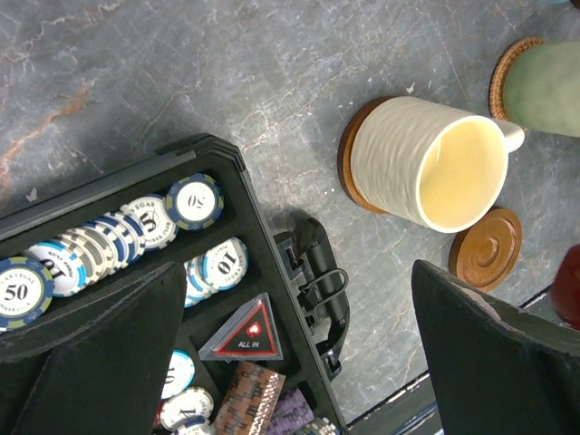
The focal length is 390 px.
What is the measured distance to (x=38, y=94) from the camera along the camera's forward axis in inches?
9.78

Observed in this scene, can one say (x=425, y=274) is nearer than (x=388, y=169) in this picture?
Yes

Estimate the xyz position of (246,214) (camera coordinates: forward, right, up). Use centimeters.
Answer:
(27.4, -3.0, 0.2)

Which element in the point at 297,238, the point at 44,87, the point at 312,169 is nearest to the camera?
the point at 44,87

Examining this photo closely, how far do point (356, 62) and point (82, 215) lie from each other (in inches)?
9.44

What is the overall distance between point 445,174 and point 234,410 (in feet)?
0.866

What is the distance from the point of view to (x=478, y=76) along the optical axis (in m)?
0.386

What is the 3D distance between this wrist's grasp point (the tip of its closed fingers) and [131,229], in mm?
144

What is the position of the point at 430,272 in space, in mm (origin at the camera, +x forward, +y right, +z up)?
(126, 46, -18)

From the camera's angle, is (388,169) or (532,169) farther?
(532,169)

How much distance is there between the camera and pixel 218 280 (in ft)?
0.940

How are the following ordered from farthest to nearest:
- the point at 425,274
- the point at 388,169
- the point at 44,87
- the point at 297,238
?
1. the point at 297,238
2. the point at 388,169
3. the point at 44,87
4. the point at 425,274

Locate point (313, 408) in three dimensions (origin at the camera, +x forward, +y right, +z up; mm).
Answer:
(363, 22, -178)

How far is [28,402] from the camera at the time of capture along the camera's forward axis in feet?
0.213

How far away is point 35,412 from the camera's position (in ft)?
0.218

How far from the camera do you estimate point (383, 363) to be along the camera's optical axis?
0.460 m

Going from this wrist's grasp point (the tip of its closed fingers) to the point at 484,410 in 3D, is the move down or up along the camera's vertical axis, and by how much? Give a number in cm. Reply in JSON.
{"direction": "down", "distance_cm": 2.6}

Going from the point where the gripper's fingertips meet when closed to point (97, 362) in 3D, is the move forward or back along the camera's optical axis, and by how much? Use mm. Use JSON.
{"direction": "back", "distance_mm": 63}

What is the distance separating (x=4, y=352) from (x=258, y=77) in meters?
0.265

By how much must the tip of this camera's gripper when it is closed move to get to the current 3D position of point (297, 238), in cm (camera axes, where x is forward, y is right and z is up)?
(16.8, 0.4, 0.2)

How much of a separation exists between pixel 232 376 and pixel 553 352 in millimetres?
286

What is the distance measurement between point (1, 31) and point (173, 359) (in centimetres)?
23.1

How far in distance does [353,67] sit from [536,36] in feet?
0.745

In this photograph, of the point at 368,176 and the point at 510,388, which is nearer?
the point at 510,388

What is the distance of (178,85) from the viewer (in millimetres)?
279

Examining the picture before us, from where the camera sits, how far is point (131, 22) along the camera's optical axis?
0.256 meters

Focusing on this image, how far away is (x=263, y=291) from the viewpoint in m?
0.300
